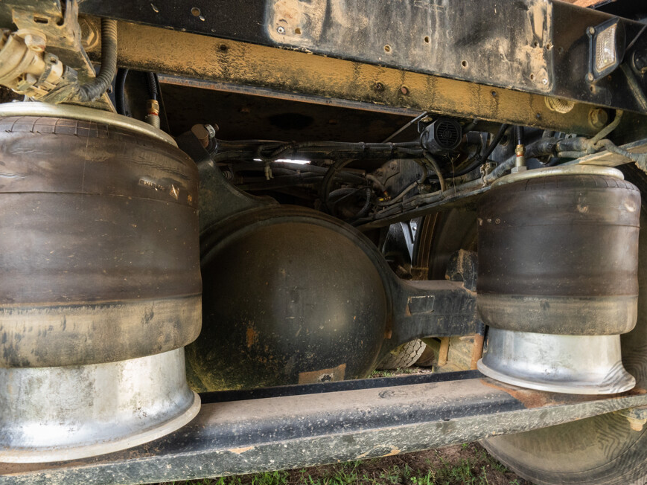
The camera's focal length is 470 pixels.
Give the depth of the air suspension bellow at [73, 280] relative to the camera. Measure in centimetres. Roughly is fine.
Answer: 58
